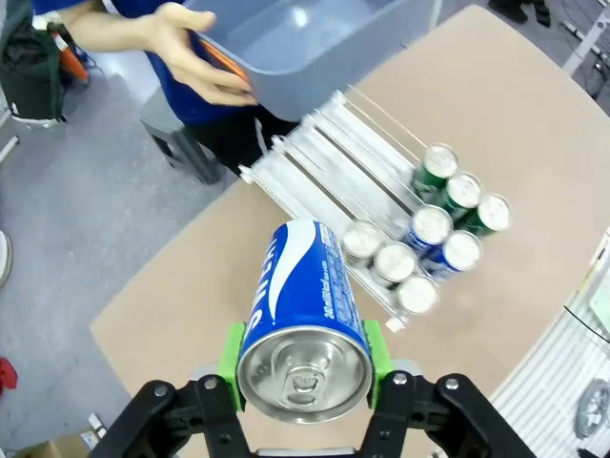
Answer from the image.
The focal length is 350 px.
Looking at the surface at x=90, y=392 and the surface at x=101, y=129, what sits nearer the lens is the surface at x=90, y=392.
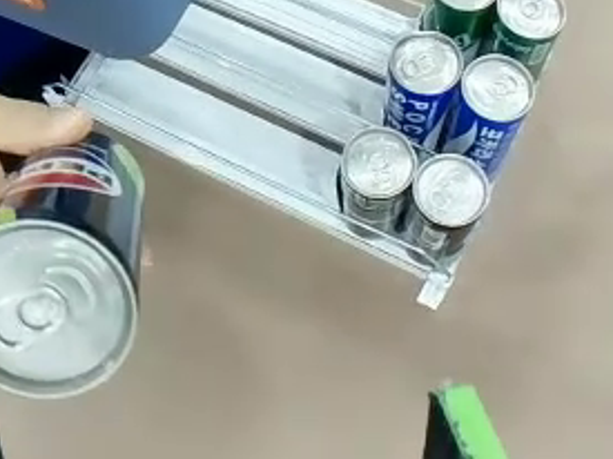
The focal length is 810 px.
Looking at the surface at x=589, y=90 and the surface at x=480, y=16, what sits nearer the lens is the surface at x=480, y=16.
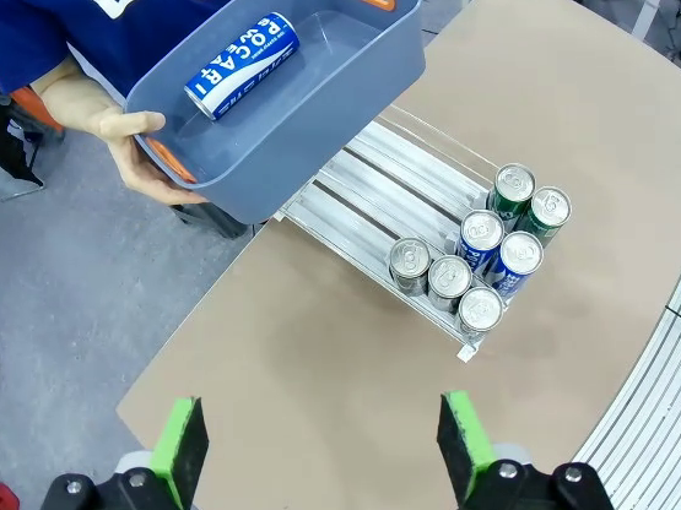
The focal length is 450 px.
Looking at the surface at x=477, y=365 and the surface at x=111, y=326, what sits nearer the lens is the surface at x=477, y=365.
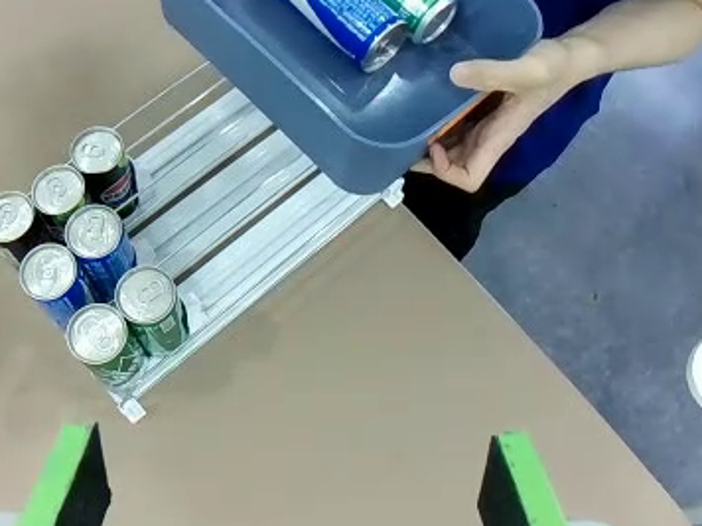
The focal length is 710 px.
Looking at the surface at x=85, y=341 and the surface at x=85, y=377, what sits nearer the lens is the surface at x=85, y=341.
